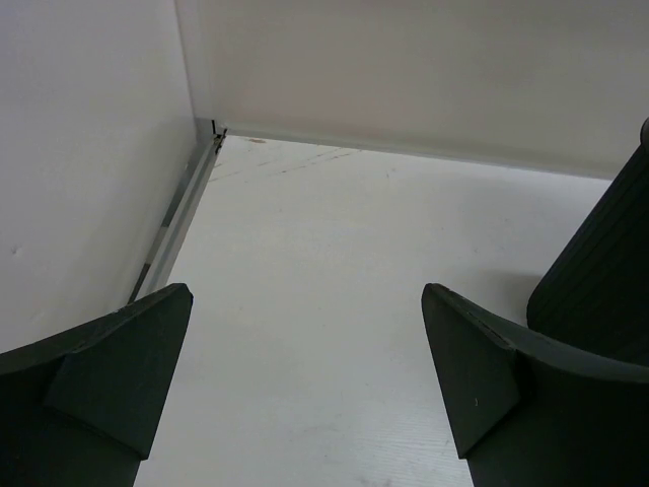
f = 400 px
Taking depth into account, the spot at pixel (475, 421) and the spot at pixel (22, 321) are 396 millimetres apart.
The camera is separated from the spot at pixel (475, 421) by 101 millimetres.
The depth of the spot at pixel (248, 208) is 605 millimetres.
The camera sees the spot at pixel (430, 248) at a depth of 580 millimetres.
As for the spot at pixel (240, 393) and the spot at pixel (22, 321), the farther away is the spot at pixel (240, 393).
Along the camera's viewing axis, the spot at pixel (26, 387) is 66 millimetres out.
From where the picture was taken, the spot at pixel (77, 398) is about 79 millimetres away.
